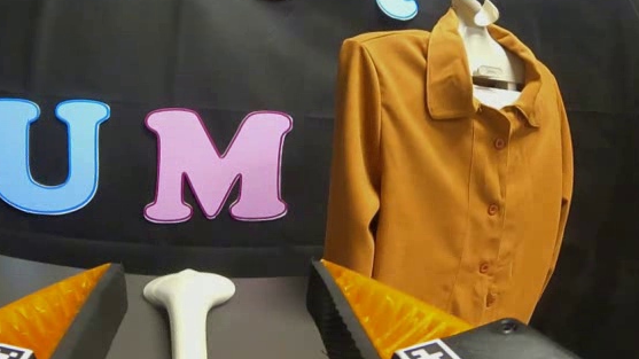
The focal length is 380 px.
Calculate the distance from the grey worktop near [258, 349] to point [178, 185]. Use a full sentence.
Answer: The 3D distance between the grey worktop near [258, 349] and point [178, 185] comes to 570 mm.
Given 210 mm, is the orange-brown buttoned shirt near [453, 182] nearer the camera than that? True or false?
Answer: False
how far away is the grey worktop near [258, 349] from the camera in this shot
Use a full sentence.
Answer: The grey worktop near [258, 349] is at a depth of 381 mm.
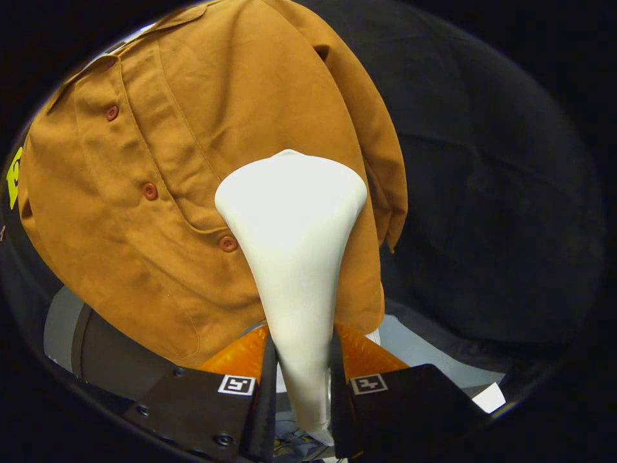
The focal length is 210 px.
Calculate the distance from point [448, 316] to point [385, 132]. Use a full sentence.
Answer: The 3D distance between point [448, 316] and point [385, 132] comes to 672 mm.
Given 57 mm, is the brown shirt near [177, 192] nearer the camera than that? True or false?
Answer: False
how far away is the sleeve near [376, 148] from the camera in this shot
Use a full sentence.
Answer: The sleeve near [376, 148] is at a depth of 201 mm.
